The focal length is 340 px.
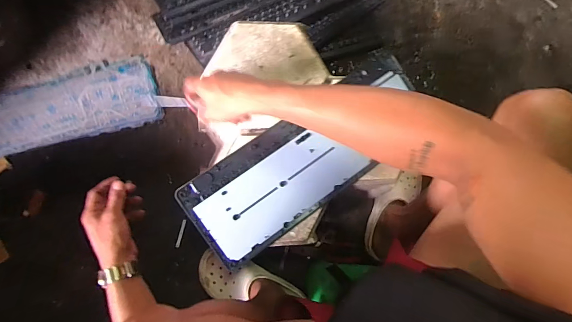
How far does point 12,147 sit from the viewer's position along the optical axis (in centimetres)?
69.4

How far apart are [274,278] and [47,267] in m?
0.499

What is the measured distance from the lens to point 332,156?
574mm

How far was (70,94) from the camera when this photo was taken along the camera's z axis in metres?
0.714

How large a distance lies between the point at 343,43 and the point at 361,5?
101mm

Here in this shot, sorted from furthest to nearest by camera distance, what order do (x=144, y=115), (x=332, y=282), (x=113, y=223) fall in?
(x=144, y=115) → (x=332, y=282) → (x=113, y=223)

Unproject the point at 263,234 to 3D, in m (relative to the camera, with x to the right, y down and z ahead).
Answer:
(-0.038, 0.121, 0.548)

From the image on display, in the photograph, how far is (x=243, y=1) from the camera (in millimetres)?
744

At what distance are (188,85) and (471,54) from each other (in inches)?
30.31

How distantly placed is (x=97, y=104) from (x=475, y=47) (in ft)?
3.073

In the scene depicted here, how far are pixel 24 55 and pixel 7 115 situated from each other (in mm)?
127

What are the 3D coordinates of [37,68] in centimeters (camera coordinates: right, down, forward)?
(-51.4, -19.2, 69.6)

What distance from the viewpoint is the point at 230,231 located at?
53.8 cm

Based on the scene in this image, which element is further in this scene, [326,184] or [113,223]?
[326,184]

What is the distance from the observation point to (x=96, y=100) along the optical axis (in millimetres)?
725

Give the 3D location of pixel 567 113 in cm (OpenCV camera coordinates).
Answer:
(33.1, -5.6, 39.5)

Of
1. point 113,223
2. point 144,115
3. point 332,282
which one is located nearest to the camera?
point 113,223

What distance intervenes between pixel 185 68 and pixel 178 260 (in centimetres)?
44.3

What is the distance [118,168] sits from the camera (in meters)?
0.745

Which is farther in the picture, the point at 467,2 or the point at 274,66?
the point at 467,2

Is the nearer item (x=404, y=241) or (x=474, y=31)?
(x=404, y=241)

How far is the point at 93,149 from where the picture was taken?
28.85 inches

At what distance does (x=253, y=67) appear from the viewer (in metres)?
0.573
